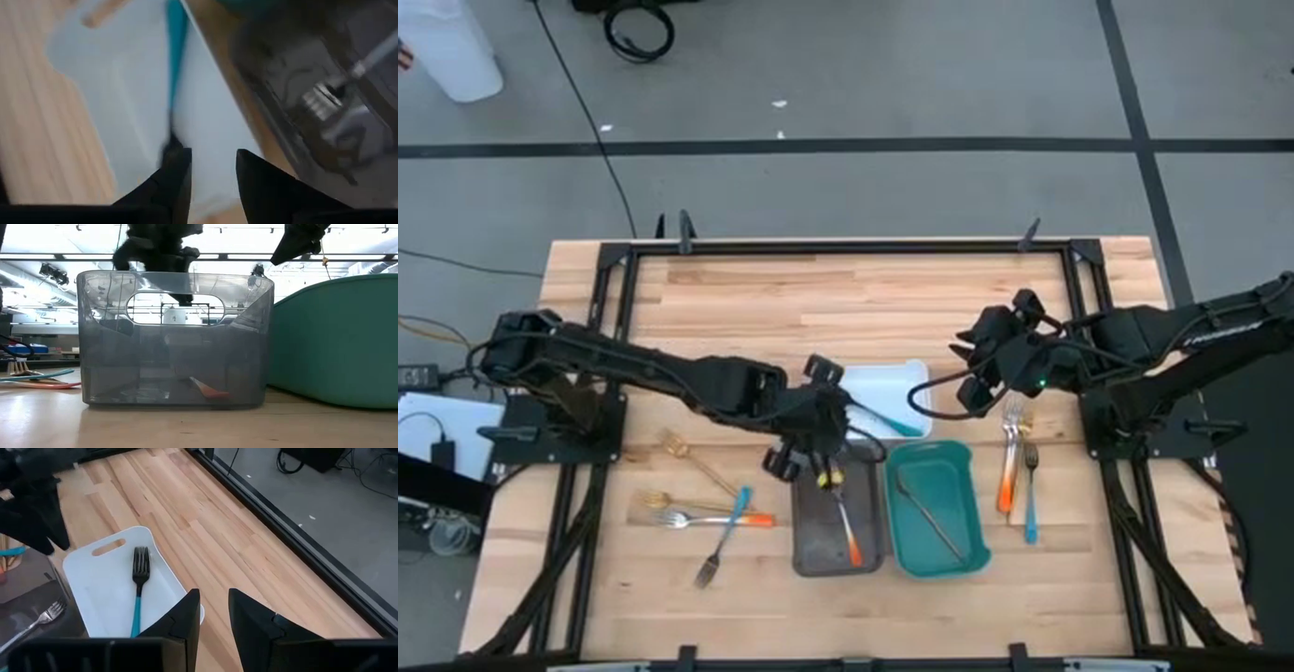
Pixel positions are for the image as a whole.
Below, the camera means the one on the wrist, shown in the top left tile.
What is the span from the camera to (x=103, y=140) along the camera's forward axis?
227 mm

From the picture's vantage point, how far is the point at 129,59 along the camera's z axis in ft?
0.878

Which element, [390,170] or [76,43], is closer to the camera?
[390,170]

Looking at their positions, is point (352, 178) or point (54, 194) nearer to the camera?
point (352, 178)

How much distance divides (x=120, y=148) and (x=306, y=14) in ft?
0.685

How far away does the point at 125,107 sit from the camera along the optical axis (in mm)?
265

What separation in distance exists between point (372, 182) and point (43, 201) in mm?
377

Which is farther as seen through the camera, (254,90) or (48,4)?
(48,4)

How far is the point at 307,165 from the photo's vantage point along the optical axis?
198 millimetres

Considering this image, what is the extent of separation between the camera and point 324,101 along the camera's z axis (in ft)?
0.638

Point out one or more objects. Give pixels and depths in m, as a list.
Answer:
- teal-handled fork (175, 36): 0.242 m
- grey tray (269, 66): 0.212 m
- metal fork (358, 66): 0.187 m

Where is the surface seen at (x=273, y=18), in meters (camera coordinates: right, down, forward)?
(0.065, -0.081, 0.210)

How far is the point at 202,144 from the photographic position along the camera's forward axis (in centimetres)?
23.0

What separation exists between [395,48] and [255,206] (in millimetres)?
178

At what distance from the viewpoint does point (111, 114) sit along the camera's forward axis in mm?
249

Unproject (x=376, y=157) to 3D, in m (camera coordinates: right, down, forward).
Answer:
(0.135, 0.034, 0.181)

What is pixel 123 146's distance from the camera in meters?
0.244

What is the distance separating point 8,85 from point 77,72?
0.212 metres
